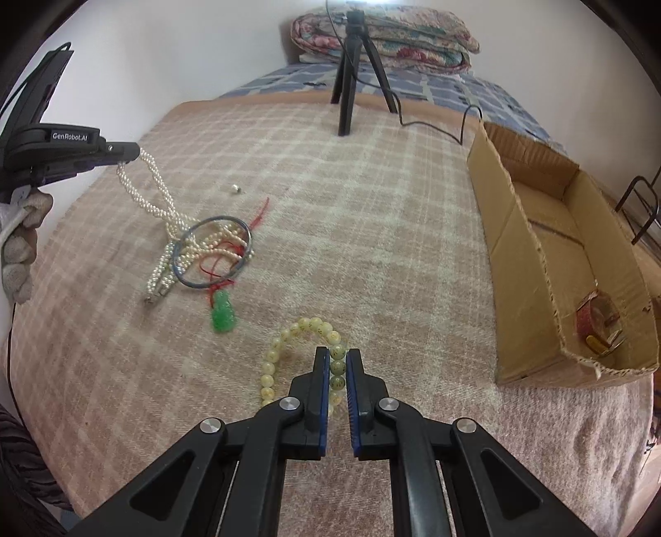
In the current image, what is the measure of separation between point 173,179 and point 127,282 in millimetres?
158

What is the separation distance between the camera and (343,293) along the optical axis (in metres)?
0.167

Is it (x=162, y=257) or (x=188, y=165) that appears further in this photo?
(x=188, y=165)

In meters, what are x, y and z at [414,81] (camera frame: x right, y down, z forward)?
(0.258, -0.643, 0.573)

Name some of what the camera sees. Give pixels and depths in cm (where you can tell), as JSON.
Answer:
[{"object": "pearl necklace", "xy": [159, 198]}, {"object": "green pendant", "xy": [223, 316], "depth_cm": 15.8}, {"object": "red bracelet", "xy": [595, 316]}, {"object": "loose pearl bead", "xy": [236, 188], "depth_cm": 23.0}, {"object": "open cardboard box", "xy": [549, 264]}, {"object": "plaid blanket", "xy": [372, 231], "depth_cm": 19.4}]

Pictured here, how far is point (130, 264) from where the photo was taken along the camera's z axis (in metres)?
0.191

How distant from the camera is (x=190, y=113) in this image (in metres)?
0.417

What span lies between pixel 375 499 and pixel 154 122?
76.0 cm

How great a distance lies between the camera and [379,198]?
0.707ft

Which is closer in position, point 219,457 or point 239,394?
point 219,457

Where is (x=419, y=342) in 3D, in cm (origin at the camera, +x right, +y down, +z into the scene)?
(5.3, 3.4, 14.7)

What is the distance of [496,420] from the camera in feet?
0.384

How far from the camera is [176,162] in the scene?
0.287 m

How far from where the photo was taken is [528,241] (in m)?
0.111

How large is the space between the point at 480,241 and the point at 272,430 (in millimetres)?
205

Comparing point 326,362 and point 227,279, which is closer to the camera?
point 326,362

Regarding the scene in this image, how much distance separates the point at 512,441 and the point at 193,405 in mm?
202

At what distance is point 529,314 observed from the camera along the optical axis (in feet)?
0.347
